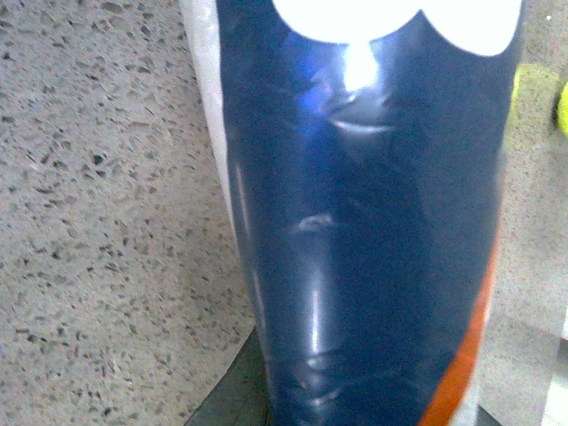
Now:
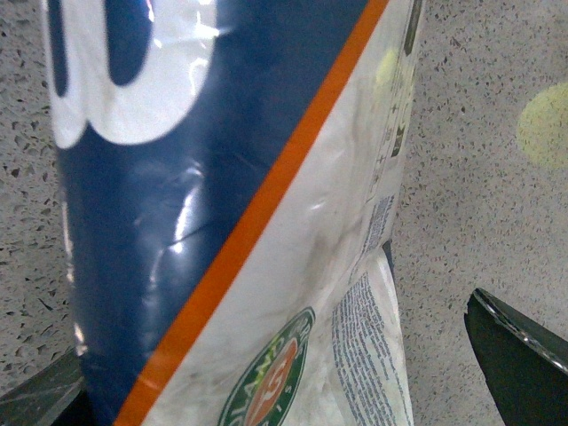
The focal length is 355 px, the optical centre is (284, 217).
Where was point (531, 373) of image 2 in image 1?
on the gripper
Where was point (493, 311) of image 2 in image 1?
on the gripper
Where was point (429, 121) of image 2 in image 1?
hidden
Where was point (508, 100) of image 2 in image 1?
hidden
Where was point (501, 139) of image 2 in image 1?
hidden
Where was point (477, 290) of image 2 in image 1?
on the gripper
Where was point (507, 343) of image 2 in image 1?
on the gripper
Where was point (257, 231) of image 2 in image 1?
moved
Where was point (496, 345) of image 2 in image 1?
on the gripper
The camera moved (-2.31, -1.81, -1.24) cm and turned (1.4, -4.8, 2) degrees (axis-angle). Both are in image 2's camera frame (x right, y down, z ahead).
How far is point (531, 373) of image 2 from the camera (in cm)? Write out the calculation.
In image 1: it moves with the camera, so can't triangulate
Estimated depth ≈ 7.6 cm
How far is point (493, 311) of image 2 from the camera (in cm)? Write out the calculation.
In image 1: it moves with the camera, so can't triangulate
Estimated depth ≈ 8.8 cm
